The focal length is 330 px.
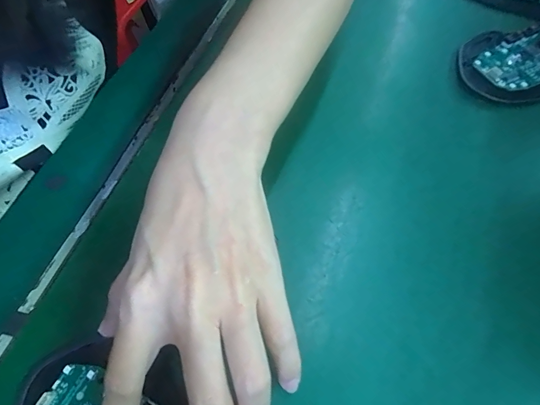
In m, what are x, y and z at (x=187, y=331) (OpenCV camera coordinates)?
(-0.033, 0.051, 0.127)

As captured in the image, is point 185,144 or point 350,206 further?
point 350,206

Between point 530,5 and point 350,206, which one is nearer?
point 530,5

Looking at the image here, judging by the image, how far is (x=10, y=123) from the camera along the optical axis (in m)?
0.19

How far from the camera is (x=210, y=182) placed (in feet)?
0.47

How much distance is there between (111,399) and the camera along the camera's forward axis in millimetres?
137

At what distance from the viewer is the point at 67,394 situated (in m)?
0.16

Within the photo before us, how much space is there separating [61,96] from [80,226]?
0.271ft

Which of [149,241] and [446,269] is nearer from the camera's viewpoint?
[149,241]

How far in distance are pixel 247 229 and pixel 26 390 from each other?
148mm

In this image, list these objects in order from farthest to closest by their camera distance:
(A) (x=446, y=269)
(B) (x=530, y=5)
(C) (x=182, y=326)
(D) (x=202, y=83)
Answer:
(A) (x=446, y=269) → (B) (x=530, y=5) → (D) (x=202, y=83) → (C) (x=182, y=326)

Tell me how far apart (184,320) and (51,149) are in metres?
0.17

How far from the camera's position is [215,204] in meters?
0.14

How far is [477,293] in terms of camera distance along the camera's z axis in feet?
1.57

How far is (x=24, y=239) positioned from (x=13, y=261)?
0.63 inches

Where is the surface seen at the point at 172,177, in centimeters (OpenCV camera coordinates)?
(-4.3, -1.1, 14.2)

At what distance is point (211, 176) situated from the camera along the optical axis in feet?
0.47

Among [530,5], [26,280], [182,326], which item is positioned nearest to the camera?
[182,326]

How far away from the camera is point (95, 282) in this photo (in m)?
0.20

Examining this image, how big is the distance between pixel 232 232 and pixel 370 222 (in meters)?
0.43

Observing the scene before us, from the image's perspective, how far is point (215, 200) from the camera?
141 mm

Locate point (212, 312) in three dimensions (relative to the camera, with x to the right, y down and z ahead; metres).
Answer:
(-0.023, 0.045, 0.130)

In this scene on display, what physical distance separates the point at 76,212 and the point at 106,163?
0.139 ft
